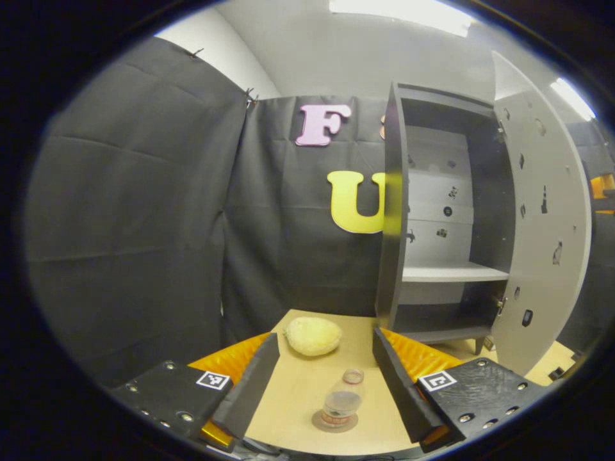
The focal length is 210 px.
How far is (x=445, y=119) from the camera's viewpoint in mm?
522

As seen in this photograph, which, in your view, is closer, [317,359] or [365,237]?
[317,359]

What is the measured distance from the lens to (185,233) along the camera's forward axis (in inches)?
30.61

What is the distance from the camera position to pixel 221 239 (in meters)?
0.952

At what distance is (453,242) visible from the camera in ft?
2.185

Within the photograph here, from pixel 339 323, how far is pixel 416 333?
40.2 cm

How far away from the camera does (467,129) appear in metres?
0.535

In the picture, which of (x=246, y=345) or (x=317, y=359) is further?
(x=317, y=359)

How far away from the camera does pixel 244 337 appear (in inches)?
38.12

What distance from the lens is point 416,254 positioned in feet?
2.327

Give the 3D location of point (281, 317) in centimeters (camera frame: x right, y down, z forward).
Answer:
(-13.8, 49.5, 93.6)

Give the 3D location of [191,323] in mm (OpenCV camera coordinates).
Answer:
(-542, 474, 737)

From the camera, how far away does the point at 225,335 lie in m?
0.928

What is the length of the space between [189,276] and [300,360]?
59.9cm

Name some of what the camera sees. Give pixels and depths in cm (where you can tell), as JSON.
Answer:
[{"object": "dark grey cabinet", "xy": [394, 211]}, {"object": "small clear plastic bottle", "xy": [341, 400]}, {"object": "light wooden table", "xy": [295, 410]}, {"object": "pale yellow lumpy ball", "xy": [313, 335], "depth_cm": 55.2}]

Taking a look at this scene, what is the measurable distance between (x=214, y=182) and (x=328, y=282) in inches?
30.23

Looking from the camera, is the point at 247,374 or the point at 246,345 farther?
the point at 246,345

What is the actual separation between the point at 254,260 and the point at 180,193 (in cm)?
49.7
